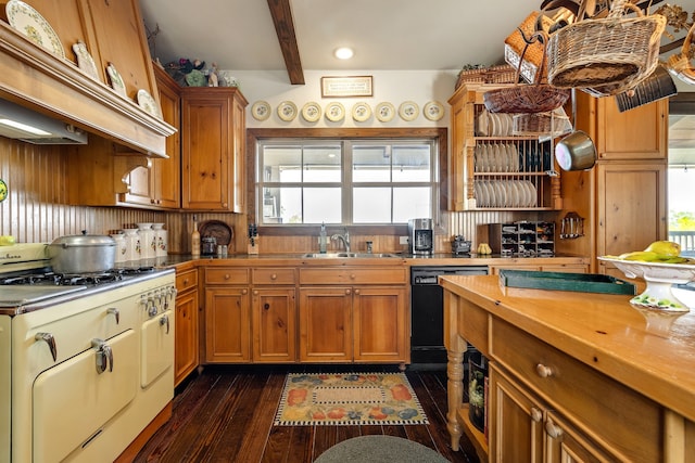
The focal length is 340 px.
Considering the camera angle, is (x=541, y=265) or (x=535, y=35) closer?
(x=535, y=35)

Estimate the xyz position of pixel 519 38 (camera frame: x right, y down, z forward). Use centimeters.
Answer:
(77, -86, 150)

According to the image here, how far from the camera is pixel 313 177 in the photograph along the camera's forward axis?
3.48 metres

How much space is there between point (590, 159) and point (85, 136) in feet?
8.76

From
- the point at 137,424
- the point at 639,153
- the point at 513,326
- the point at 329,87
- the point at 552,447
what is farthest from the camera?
the point at 329,87

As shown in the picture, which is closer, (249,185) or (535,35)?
(535,35)

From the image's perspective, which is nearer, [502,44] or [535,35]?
[535,35]

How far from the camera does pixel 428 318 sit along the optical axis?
2771mm

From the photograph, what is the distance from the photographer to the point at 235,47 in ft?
9.66

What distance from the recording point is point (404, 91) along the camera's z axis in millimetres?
3400

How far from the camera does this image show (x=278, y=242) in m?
3.40

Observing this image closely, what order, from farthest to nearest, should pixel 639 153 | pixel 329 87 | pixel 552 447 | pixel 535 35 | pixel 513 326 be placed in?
pixel 329 87, pixel 639 153, pixel 535 35, pixel 513 326, pixel 552 447

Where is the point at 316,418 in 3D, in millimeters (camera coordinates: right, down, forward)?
(-192, 1159, 2096)

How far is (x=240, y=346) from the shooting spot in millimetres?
2744

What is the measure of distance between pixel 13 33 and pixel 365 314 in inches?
97.8

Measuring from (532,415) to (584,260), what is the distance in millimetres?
2293

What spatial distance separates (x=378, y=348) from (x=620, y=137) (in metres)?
2.56

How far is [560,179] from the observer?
10.0ft

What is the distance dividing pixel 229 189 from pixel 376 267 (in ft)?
4.84

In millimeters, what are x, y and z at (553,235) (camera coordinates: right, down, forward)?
(1920, 41, 3152)

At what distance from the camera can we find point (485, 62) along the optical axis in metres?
3.23

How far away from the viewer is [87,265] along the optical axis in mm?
1767

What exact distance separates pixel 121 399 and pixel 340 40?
2887 mm
